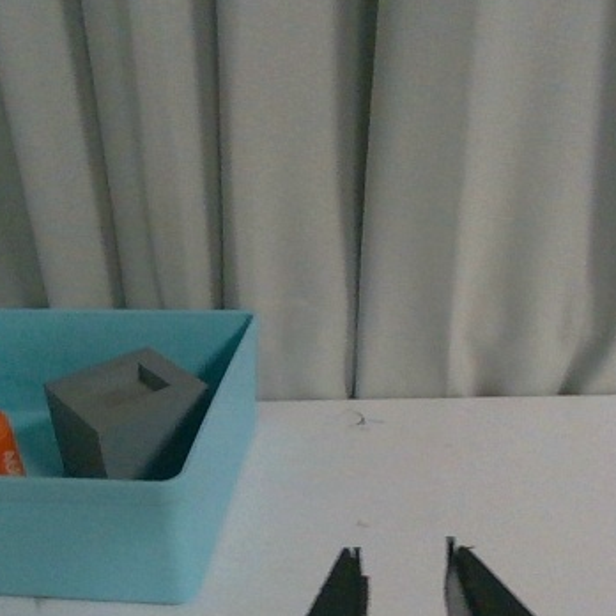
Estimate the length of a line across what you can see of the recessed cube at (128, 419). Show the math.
Actual size: about 11.7 cm
Opposite edges: (56, 438), (202, 401)
Apparent size = sqrt((202 - 56)^2 + (438 - 401)^2) = 151 px
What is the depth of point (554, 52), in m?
0.498
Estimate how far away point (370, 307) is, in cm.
60.6
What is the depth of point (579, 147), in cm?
53.6
